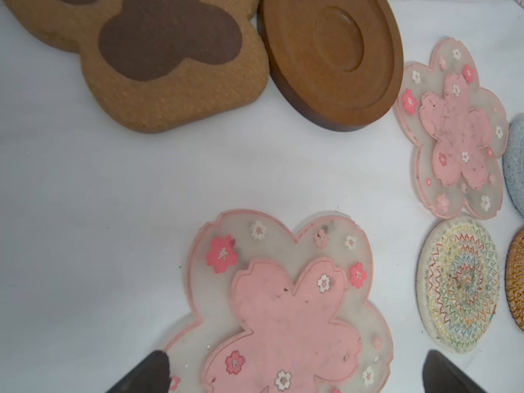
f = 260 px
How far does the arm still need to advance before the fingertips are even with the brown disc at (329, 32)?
14.3 cm along the approach axis.
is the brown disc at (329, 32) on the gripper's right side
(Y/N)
Y
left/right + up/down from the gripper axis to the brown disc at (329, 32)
In gripper coordinates, pointing the fingers straight at the brown disc at (329, 32) calls for a shift of 2.5 cm right and 11.2 cm up.
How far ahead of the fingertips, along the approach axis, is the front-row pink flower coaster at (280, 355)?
Approx. 4.2 cm.
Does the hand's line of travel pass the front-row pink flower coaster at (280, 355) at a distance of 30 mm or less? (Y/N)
N
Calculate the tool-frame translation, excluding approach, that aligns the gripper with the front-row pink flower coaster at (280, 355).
The gripper should go 0.8 cm left and 4.7 cm down.
